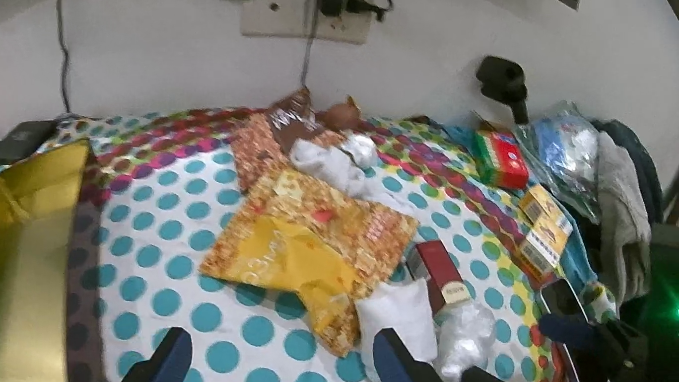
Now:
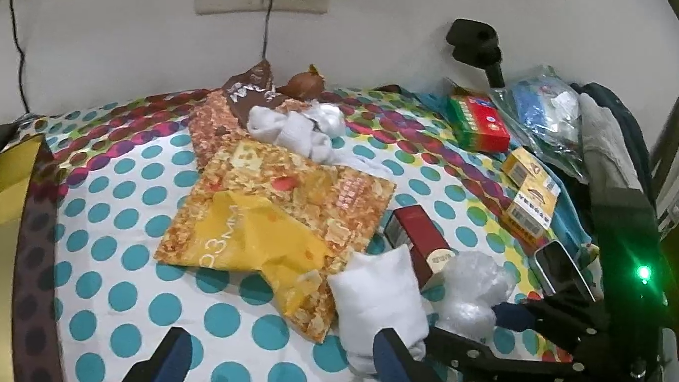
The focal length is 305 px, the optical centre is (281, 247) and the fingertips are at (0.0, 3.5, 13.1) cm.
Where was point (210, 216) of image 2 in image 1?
[253, 237]
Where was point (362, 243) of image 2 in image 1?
[386, 273]
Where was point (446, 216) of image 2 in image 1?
[463, 250]
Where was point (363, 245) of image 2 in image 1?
[387, 274]
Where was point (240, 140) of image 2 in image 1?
[284, 169]
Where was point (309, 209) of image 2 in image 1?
[343, 240]
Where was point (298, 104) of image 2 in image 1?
[336, 137]
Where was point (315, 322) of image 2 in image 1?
[340, 338]
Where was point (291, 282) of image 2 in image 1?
[323, 303]
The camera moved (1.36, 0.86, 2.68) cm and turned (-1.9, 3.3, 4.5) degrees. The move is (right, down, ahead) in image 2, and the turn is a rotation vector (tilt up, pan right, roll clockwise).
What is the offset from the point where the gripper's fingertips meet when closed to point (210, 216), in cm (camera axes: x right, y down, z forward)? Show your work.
Match in image 1: (253, 237)
Lens distortion: too large to triangulate
Depth: about 21.5 cm
Right of the camera = (x - centre x) * depth / focal length = (210 - 281) * 21.5 / 305 = -5.0 cm
Down from the camera = (y - centre y) * depth / focal length = (216 - 247) * 21.5 / 305 = -2.2 cm
Offset = (right, down, depth) - fingertips = (-5.0, -2.2, 21.5) - (0.0, 3.5, 13.1) = (-5.0, -5.7, 8.4) cm
Between the fingers? no
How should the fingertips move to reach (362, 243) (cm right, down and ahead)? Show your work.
Match in image 1: (386, 273)
Lens distortion: small
Without the rotation = (386, 273) rotated by (1.9, -3.3, -4.5) degrees = (368, 255)
Disparity in y = 255 - 243 = 12 px
Pixels from centre = 255 - 247 = 8 px
Depth = (focal length * move down - pixels from centre * move ahead) / disparity = (305 * 0.86 - 8 * 2.68) / 12 = (262.3 - 21.44) / 12 = 240.86 / 12 = 20.1 cm
Right of the camera: about 5.5 cm
Down from the camera: about -0.3 cm
Offset = (right, down, depth) - fingertips = (5.5, -0.3, 20.1) - (0.0, 3.5, 13.1) = (5.5, -3.8, 7.0) cm
Between the fingers? no
